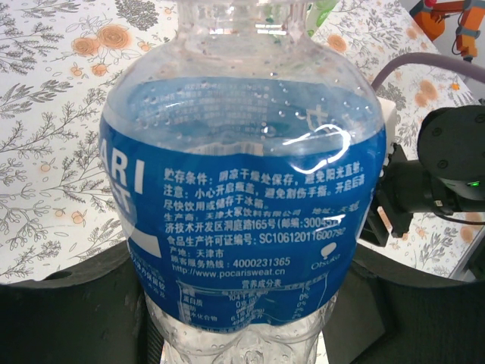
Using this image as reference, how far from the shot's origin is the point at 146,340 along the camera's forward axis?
0.098 meters

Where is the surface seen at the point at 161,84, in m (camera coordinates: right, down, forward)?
(-0.017, -0.022, 0.065)

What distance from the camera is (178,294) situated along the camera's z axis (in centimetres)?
6.5

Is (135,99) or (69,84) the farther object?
(69,84)

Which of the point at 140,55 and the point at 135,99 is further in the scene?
the point at 140,55

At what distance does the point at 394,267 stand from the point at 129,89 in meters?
0.082

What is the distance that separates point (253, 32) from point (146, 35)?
16.69 inches

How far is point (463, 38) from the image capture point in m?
0.673

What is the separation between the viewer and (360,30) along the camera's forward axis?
1.931 ft

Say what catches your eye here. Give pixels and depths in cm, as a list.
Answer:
- blue-label bottle (242, 190): 5.6 cm

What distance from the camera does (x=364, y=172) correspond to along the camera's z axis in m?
0.059

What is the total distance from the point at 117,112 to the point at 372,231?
343mm

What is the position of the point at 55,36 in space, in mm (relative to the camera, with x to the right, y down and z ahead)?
(-239, -189, 380)

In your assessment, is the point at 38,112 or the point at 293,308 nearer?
the point at 293,308

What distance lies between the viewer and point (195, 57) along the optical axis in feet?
0.223

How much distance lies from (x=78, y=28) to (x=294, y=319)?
46.1cm

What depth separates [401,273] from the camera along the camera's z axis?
76mm

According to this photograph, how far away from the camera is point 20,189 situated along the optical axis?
12.41 inches
